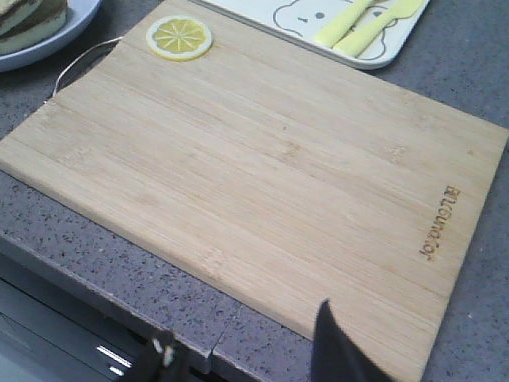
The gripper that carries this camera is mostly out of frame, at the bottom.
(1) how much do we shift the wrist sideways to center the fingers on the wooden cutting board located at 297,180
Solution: Right: 1.5 inches.
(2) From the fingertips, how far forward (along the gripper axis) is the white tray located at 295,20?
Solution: 16.8 inches.
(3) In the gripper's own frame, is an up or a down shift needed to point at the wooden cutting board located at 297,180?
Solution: Down.
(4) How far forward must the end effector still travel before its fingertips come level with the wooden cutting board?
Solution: 10.0 inches.
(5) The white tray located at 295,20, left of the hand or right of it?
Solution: Right.
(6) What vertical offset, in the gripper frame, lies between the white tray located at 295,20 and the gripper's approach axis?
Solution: Up: 3.6 inches.
